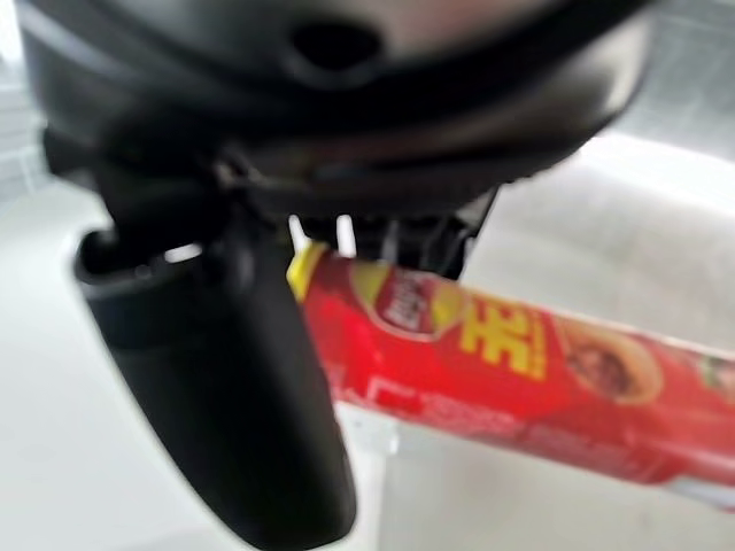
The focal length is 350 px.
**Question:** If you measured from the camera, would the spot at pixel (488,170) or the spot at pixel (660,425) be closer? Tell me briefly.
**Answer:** The spot at pixel (488,170) is nearer.

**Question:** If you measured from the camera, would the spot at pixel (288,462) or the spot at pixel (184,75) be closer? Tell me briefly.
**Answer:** The spot at pixel (184,75) is nearer.

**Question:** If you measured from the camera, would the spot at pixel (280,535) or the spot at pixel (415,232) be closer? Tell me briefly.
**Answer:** The spot at pixel (280,535) is nearer.

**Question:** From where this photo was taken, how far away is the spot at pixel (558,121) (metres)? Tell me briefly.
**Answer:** 0.050 meters or so.

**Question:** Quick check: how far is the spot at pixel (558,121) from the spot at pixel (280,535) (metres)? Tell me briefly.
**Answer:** They're about 0.098 meters apart.

